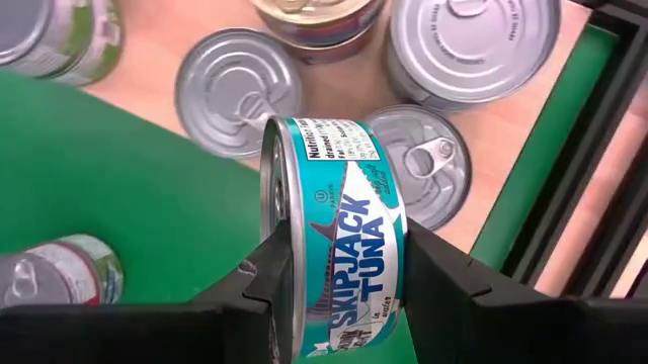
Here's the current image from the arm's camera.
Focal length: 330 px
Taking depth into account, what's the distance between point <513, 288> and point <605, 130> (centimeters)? ~26.7 centimeters
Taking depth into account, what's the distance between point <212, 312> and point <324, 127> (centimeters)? ~8.1 centimeters
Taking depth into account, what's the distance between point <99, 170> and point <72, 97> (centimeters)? ~7.3 centimeters
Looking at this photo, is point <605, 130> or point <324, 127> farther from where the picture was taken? point <605, 130>
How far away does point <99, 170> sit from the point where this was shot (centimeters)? ~31.2 centimeters
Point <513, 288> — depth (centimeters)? ~6.4 centimeters
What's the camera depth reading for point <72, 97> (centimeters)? ~30.9 centimeters
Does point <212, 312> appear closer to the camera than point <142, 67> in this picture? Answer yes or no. yes
